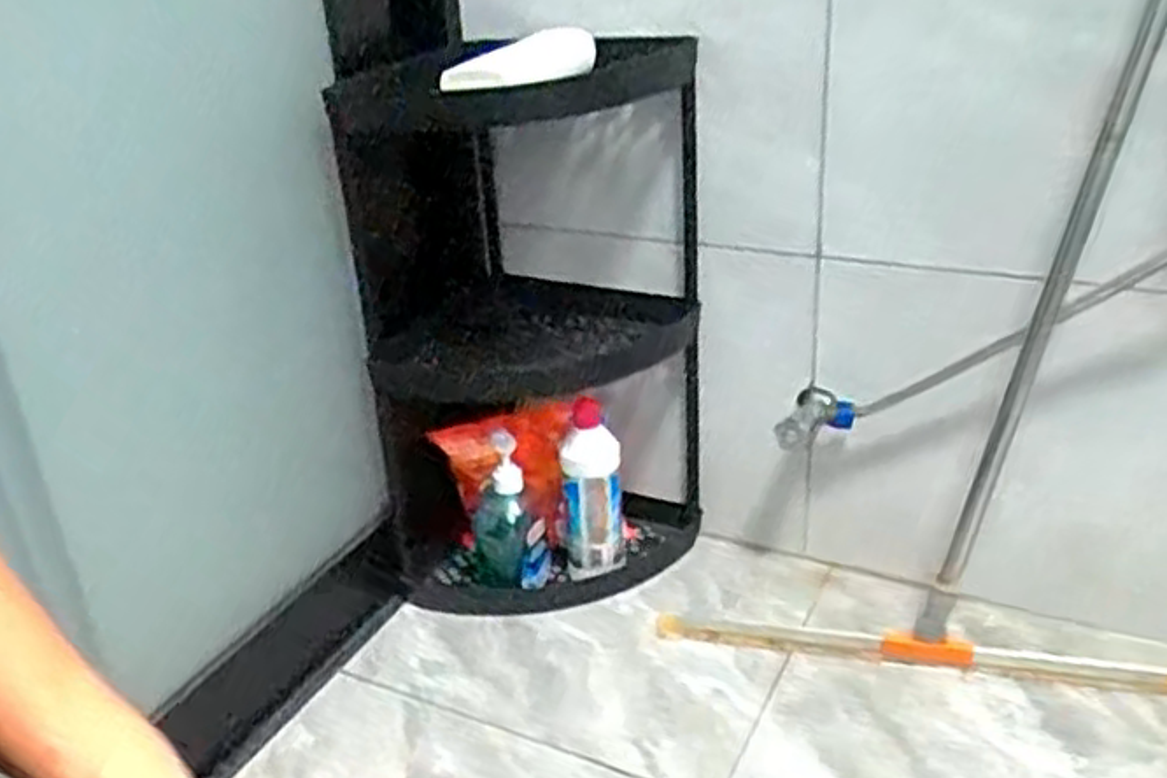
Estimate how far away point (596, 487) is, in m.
1.13
